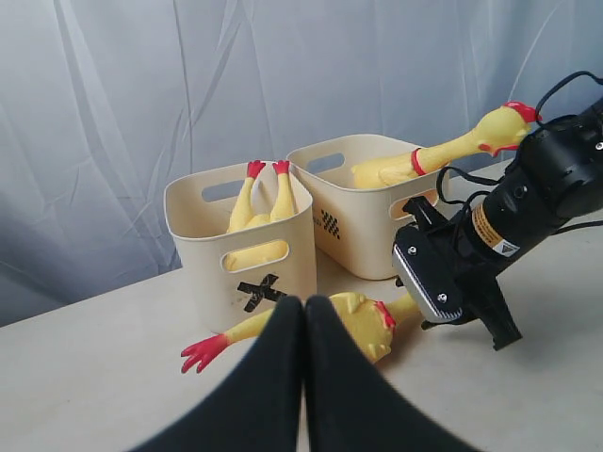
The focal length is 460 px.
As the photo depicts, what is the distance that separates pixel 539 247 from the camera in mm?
676

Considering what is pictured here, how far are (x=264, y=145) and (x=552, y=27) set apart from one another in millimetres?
716

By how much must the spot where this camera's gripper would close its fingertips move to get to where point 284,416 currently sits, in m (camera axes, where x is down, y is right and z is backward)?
(-0.001, -0.004, 0.052)

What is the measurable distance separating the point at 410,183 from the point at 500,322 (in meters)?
0.238

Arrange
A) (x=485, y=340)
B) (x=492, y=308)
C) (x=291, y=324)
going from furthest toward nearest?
(x=485, y=340) → (x=492, y=308) → (x=291, y=324)

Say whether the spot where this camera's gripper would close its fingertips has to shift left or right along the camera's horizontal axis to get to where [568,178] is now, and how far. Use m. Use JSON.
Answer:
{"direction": "right", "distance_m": 0.184}

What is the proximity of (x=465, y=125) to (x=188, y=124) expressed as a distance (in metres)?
0.638

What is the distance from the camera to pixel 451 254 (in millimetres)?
406

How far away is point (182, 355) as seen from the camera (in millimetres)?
412

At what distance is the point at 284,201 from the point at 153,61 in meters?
0.333

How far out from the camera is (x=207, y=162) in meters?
0.860

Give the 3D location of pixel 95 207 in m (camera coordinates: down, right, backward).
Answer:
(0.005, -0.360, -0.819)

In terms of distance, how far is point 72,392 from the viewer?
1.706 ft

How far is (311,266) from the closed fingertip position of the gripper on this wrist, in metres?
0.471

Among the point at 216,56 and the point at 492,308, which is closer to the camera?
the point at 492,308

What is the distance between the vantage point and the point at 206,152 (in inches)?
33.49

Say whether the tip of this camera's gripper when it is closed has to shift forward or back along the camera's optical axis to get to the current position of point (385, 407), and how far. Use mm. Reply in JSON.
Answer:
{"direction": "back", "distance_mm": 50}

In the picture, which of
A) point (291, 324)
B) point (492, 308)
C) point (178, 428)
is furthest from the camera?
point (492, 308)

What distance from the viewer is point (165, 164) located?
0.830 metres

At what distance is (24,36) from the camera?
0.688m

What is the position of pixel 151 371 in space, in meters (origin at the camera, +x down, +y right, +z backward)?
(0.191, -0.171, -0.535)

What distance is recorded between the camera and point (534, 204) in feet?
1.151

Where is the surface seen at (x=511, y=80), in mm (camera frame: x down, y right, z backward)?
(-285, 483, -1073)

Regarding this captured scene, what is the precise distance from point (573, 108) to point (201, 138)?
36.51 inches

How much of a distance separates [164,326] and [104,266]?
12.78 inches

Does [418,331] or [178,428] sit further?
[418,331]

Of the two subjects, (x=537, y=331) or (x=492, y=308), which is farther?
(x=537, y=331)
